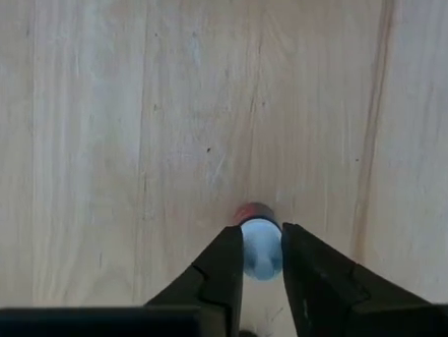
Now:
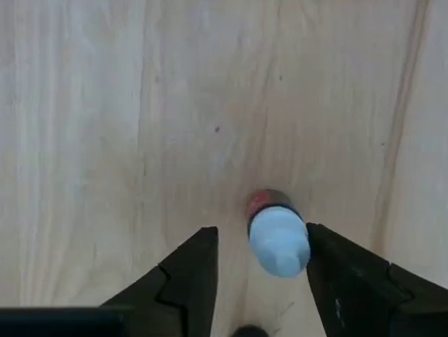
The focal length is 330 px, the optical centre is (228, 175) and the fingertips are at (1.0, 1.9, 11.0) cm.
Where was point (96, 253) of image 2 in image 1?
[101, 262]
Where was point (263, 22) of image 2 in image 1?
[246, 56]
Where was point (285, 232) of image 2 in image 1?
[264, 241]
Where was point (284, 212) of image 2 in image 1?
[264, 223]
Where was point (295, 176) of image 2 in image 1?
[278, 190]
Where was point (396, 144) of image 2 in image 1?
[369, 159]
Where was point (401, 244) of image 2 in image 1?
[380, 249]
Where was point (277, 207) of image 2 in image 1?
[258, 219]
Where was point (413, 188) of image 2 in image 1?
[388, 198]
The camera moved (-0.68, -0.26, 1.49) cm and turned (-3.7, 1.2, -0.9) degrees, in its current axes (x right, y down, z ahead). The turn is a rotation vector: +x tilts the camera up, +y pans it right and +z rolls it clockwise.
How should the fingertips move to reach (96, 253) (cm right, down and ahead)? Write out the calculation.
Match in image 1: (101, 262)
Lens distortion: small, but the shift is too small to rely on once the turn is undone
Depth ~ 13.2 cm
Right of the camera = (x - centre x) * depth / focal length = (96 - 228) * 13.2 / 330 = -5.3 cm
Down from the camera = (y - centre y) * depth / focal length = (253 - 175) * 13.2 / 330 = 3.1 cm
From the fingertips = (right, down, depth) - fingertips = (-5.3, 3.1, 13.2) - (1.0, 1.9, 11.0) = (-6.3, 1.2, 2.2) cm
Between the fingers? no
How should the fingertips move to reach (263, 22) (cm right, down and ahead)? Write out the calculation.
Match in image 1: (246, 56)
Lens distortion: small
With the camera's turn undone = (246, 56) rotated by (3.7, -1.2, 0.9) degrees = (242, 32)
Disparity in x = 242 - 263 = -21 px
Pixels from centre = 242 - 228 = 14 px
Depth = (focal length * move right - pixels from centre * move ahead) / disparity = (330 * (-0.68) - 14 * 1.49) / (-21) = (-224.4 - 20.86) / (-21) = -245.26 / (-21) = 11.7 cm
Right of the camera = (x - centre x) * depth / focal length = (263 - 228) * 11.7 / 330 = 1.2 cm
Down from the camera = (y - centre y) * depth / focal length = (22 - 175) * 11.7 / 330 = -5.4 cm
From the fingertips = (right, down, depth) - fingertips = (1.2, -5.4, 11.7) - (1.0, 1.9, 11.0) = (0.2, -7.3, 0.7) cm
Between the fingers? no
